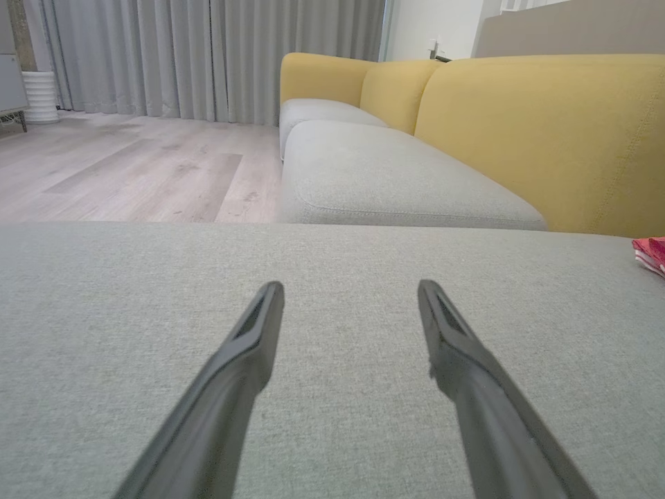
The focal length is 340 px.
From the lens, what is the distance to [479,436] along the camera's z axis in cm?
6.4

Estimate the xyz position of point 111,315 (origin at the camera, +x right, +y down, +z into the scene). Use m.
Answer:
(-0.154, 0.046, 0.238)

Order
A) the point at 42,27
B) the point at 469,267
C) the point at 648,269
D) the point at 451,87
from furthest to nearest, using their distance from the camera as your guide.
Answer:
the point at 42,27 → the point at 451,87 → the point at 648,269 → the point at 469,267

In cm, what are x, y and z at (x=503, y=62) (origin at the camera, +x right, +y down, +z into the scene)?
(53.3, -58.2, 103.4)

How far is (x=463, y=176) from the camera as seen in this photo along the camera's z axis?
803 millimetres

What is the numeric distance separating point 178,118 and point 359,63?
181.3 centimetres

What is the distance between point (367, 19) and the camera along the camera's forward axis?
10.434 feet

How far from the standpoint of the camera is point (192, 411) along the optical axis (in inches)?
2.45

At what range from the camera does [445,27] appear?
1.974 meters

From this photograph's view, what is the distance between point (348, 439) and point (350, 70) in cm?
276.6

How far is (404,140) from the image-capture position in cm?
118.7

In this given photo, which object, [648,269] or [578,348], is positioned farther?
[648,269]

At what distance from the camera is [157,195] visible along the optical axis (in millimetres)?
1488

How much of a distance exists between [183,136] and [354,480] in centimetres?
283.8

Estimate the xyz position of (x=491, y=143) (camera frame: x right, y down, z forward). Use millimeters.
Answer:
(476, -316, 997)

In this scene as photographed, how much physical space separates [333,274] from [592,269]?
0.302 metres

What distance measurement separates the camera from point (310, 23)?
314.1 cm

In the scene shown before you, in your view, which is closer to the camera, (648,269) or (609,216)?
(648,269)

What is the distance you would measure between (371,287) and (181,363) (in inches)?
6.08

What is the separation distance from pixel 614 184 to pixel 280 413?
0.773 m

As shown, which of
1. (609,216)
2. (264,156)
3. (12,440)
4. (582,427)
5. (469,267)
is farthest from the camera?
(264,156)

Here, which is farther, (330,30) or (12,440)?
(330,30)

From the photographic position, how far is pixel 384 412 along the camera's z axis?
184 millimetres
